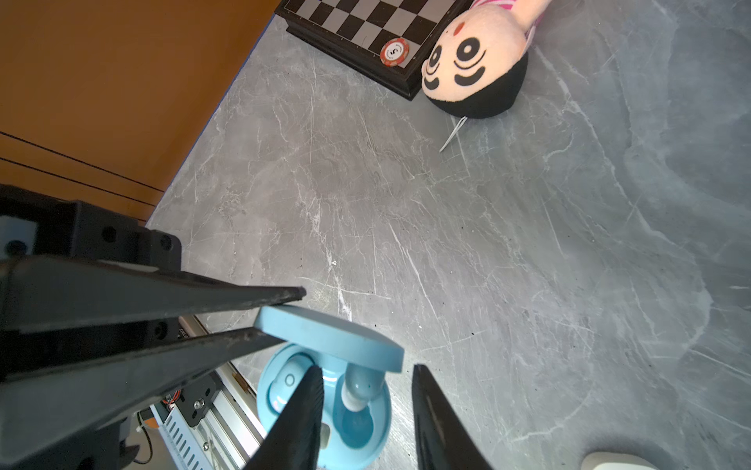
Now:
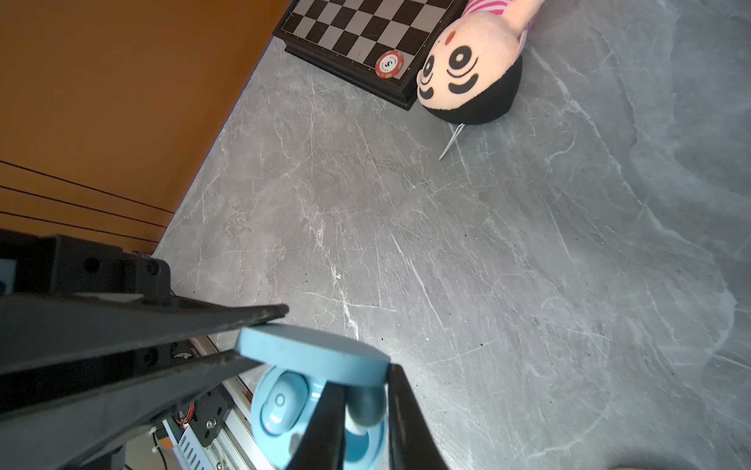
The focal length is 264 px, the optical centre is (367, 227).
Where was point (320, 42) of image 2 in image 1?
[325, 25]
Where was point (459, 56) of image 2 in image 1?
[467, 48]
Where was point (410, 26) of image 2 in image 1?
[417, 15]
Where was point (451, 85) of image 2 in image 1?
[457, 76]
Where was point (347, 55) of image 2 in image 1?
[352, 40]
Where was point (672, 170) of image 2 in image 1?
[663, 175]
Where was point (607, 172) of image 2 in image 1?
[601, 173]
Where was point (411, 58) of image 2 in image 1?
[417, 47]
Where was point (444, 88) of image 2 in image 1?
[450, 79]
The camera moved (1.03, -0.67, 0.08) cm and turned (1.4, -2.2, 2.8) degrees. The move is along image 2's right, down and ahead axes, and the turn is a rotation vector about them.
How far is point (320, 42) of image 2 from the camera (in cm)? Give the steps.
In image 1: (325, 25)
Lens distortion: small, but non-square pixels can throw off triangulation
Depth by eye ≈ 43.3 cm
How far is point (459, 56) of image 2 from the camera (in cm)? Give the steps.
In image 1: (467, 48)
Lens distortion: small, but non-square pixels can throw off triangulation
Depth by eye ≈ 26.6 cm
